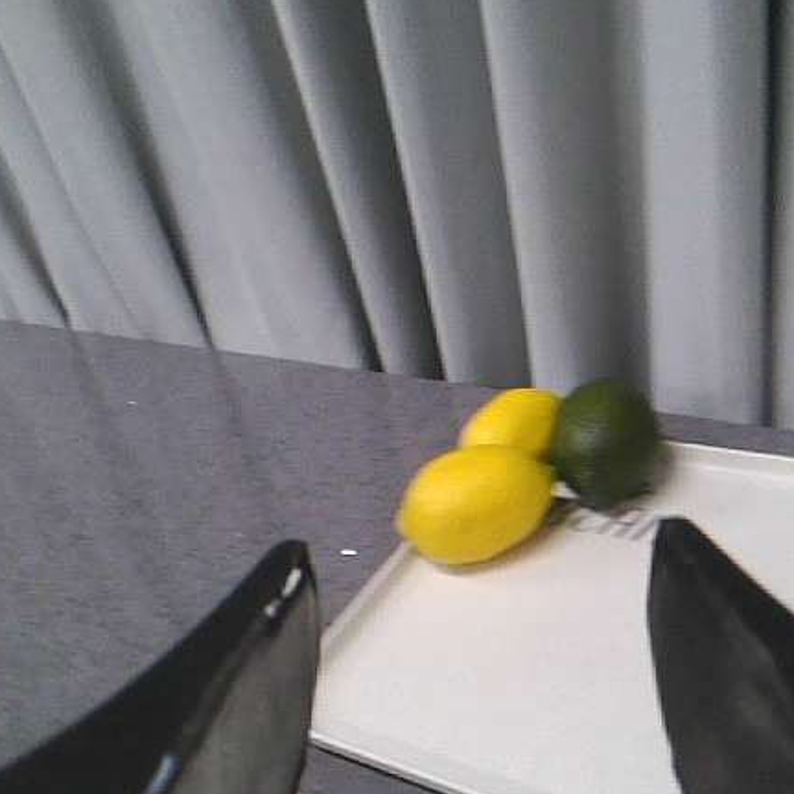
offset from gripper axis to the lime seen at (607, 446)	7.2 cm right and 16.2 cm down.
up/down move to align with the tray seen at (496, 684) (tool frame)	24.0 cm down.
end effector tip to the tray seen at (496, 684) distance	35.7 cm.
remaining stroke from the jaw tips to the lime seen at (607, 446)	36.9 cm.
